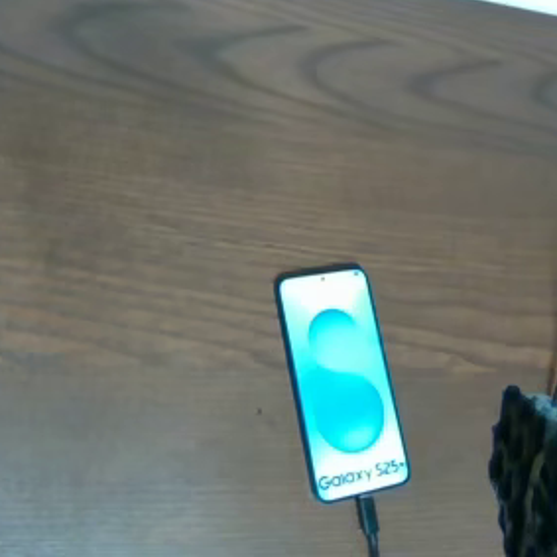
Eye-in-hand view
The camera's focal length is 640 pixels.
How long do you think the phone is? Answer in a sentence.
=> My estimate is 0.160 m.
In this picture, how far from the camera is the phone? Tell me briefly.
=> Around 0.471 m.
